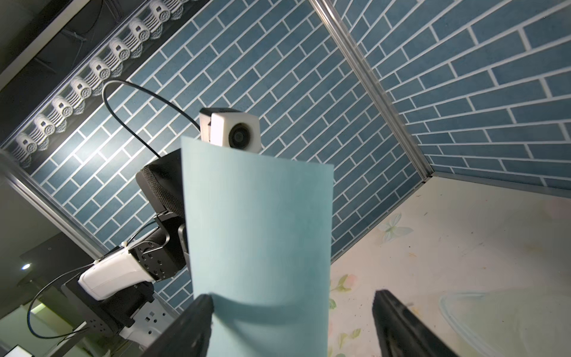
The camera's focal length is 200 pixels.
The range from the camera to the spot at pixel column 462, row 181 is 22in.
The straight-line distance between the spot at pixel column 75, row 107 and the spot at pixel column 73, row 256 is 18in.
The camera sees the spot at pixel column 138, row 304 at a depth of 15in.
